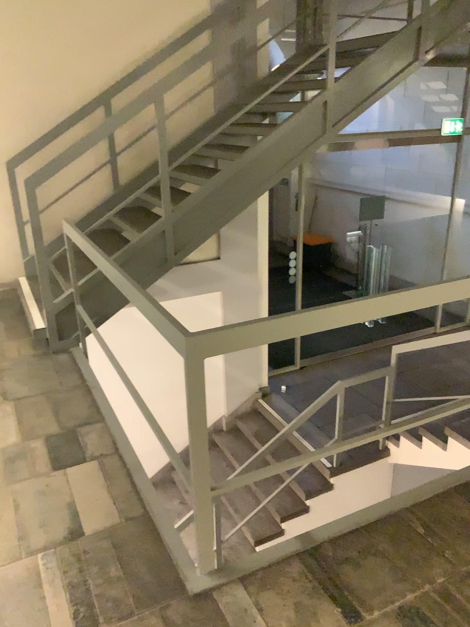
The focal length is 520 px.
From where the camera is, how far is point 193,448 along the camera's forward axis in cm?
163

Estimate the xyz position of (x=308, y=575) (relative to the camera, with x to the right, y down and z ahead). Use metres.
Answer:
(0.25, 0.92, 1.78)

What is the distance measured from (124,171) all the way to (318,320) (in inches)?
147

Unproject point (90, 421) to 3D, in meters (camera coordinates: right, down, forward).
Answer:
(-0.75, 0.60, 2.71)

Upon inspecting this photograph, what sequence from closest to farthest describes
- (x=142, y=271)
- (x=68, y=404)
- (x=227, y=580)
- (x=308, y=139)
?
(x=227, y=580) < (x=68, y=404) < (x=142, y=271) < (x=308, y=139)

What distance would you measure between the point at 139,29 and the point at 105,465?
381cm

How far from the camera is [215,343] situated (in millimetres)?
1547

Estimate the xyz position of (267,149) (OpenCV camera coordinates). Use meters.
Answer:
(0.24, -1.13, 3.77)

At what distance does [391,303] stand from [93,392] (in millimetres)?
1863

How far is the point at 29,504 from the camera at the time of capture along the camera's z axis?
6.93 feet

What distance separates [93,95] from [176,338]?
3.63 metres

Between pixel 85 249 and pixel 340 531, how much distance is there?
5.52ft

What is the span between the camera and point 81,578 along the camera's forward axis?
1.78 meters

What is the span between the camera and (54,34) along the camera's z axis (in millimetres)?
4289

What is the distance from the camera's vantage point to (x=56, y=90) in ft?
14.5

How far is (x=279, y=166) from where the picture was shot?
3.85m

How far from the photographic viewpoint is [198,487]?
1686 millimetres

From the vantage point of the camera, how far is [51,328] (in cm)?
355

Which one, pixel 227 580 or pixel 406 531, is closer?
pixel 227 580

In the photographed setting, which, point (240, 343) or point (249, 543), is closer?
point (240, 343)

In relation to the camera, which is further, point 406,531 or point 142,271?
point 142,271

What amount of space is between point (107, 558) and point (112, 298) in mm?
2056

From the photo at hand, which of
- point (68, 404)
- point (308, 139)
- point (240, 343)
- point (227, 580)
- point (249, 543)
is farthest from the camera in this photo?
point (308, 139)
